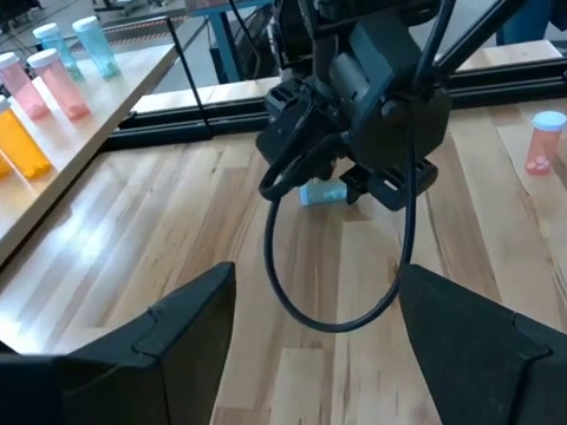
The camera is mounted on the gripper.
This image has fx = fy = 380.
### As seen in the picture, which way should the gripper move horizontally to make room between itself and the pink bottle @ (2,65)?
Right.

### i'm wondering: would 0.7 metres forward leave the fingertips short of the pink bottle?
No.

